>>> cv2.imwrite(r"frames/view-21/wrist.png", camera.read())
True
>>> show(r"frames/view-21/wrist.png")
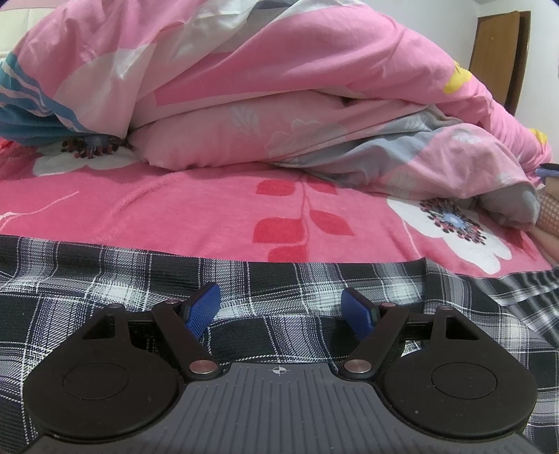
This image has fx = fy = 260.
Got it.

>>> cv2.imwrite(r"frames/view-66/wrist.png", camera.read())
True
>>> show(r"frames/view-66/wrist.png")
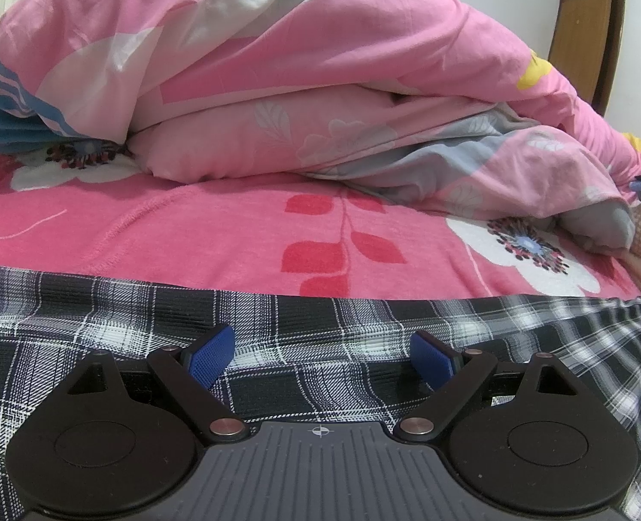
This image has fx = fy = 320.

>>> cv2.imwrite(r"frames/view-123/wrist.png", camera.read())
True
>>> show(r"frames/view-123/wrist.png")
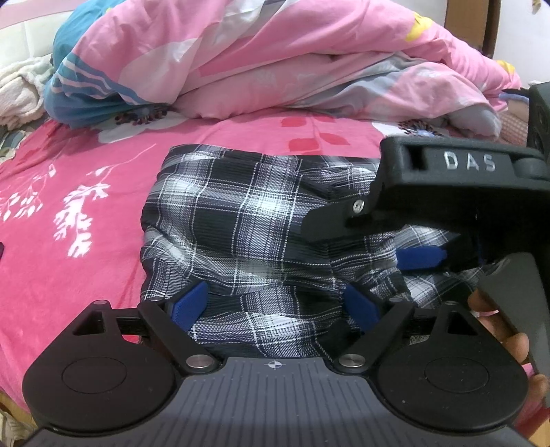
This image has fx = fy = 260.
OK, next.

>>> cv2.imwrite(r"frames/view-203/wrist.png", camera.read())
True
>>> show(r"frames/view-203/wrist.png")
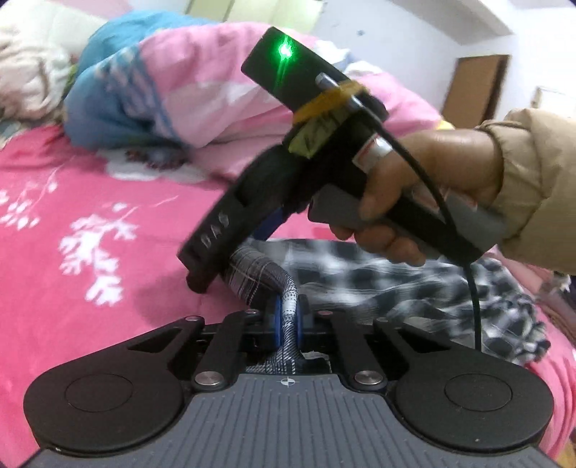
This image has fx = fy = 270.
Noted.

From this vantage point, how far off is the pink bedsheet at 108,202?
~26.6 centimetres
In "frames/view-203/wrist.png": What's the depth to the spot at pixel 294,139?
~12.9 centimetres
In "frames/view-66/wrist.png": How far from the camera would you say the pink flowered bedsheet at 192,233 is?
~22.6 centimetres
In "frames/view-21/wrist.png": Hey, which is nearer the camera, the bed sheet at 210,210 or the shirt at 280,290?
the shirt
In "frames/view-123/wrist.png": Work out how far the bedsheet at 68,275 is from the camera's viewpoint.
~16.8 centimetres
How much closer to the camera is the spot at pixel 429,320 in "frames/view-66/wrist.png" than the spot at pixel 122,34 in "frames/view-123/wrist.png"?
5.8 centimetres
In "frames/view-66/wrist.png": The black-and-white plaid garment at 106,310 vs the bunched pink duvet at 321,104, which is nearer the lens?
the black-and-white plaid garment
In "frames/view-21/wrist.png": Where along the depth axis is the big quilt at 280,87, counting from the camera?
~26.5 centimetres
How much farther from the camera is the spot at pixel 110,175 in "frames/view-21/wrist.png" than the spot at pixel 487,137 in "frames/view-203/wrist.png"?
14.3 centimetres
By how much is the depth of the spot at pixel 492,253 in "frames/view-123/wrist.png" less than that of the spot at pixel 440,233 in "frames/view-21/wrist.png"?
20.7 centimetres
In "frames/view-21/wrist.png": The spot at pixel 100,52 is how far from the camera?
~18.0 centimetres
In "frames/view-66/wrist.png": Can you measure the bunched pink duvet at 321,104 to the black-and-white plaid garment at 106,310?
~25.6 centimetres
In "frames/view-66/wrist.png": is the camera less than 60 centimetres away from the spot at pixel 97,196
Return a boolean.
true
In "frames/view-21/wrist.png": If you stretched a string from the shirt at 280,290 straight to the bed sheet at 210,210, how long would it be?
~11.9 centimetres
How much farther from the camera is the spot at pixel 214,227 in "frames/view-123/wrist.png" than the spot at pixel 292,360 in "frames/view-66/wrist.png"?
2.5 centimetres
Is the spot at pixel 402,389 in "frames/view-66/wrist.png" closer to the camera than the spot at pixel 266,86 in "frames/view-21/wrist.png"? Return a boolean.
true
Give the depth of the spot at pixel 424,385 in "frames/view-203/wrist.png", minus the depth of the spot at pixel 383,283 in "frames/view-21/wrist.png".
-13.2 centimetres
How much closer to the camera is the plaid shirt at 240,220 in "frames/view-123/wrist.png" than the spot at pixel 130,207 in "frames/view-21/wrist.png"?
4.6 centimetres
